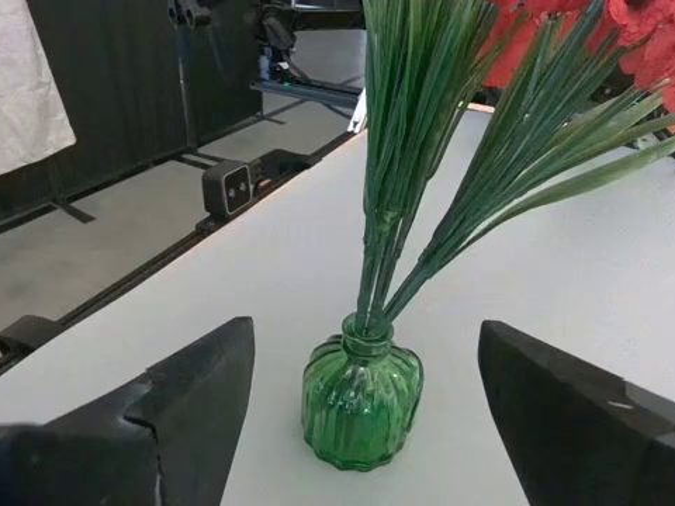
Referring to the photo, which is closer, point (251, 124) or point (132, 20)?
point (132, 20)

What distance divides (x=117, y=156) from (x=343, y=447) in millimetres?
2459

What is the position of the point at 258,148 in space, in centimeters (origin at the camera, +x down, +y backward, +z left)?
(-65.8, -284.7, 50.2)

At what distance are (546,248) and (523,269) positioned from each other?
0.053m

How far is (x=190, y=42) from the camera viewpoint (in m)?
2.499

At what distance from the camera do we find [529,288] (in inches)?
15.78

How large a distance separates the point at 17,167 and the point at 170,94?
90.2cm

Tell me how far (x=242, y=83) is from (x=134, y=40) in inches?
34.93

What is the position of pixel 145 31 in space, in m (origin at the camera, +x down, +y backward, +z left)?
(-1.104, -2.231, 0.959)

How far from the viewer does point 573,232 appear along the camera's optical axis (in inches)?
19.30

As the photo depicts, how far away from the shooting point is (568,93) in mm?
161

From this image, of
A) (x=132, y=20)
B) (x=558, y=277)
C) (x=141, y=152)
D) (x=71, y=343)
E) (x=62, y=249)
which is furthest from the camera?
(x=141, y=152)

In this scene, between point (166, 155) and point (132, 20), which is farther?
point (166, 155)

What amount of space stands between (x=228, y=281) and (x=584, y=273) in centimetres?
32.4

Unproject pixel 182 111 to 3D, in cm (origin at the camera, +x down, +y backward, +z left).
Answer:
(-81.9, -260.8, 90.3)

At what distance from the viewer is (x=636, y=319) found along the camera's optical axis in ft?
1.230

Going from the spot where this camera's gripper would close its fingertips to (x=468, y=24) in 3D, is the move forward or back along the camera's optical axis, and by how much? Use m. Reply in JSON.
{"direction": "forward", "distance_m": 0.055}

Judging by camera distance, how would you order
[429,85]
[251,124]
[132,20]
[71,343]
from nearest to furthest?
[429,85], [71,343], [132,20], [251,124]

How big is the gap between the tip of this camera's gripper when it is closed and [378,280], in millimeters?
101

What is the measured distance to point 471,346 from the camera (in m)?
0.336

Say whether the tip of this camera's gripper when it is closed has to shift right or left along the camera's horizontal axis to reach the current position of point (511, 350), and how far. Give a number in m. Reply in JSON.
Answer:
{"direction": "right", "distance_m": 0.026}

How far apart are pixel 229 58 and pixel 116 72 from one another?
82.9 cm

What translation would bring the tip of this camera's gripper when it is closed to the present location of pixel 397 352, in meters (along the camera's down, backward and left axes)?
(0.034, -0.135, -0.024)

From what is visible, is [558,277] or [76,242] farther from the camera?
[76,242]

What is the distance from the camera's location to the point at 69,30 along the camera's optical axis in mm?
1925

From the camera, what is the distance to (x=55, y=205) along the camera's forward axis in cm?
210.8

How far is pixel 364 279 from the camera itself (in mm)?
212
